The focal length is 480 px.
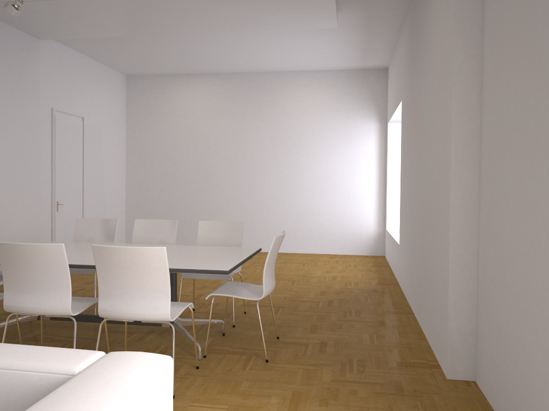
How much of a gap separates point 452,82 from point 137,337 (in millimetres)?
3170

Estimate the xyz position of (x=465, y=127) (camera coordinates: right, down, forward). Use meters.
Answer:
(1.27, -0.46, 3.16)

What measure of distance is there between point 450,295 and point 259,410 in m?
1.46

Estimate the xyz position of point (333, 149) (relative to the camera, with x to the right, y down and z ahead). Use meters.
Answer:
(1.11, -0.87, 9.02)

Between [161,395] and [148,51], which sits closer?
[161,395]

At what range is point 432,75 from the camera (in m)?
3.97

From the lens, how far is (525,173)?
7.65 ft

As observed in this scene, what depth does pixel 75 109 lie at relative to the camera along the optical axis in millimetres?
7900

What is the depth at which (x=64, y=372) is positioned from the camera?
1.14 m

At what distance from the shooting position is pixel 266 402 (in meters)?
2.84

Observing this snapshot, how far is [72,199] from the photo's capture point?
7.80m

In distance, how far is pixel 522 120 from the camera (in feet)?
7.78

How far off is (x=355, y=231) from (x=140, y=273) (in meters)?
6.55

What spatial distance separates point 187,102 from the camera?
946 cm

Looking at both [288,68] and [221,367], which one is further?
[288,68]

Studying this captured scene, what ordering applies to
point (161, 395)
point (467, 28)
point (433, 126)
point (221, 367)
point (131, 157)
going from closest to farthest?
point (161, 395) < point (467, 28) < point (221, 367) < point (433, 126) < point (131, 157)

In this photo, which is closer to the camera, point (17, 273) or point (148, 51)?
point (17, 273)

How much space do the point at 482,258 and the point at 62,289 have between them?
268 cm

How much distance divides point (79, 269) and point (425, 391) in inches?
129

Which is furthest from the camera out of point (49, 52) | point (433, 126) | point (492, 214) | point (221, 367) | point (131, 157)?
point (131, 157)

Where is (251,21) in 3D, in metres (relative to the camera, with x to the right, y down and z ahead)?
(-0.29, -2.15, 5.85)

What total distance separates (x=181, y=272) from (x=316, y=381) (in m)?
1.16

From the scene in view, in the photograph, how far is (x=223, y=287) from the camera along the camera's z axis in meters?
3.81
